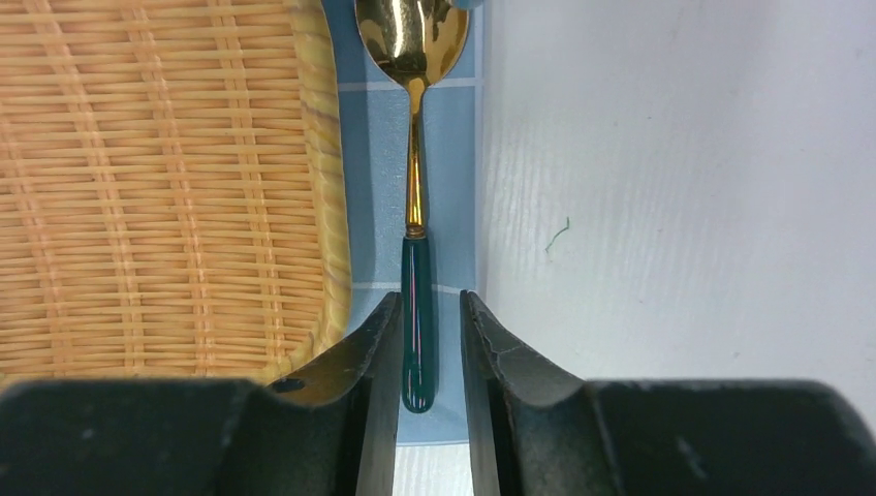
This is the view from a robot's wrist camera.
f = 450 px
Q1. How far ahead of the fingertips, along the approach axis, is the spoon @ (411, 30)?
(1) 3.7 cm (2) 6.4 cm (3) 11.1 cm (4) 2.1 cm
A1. (2)

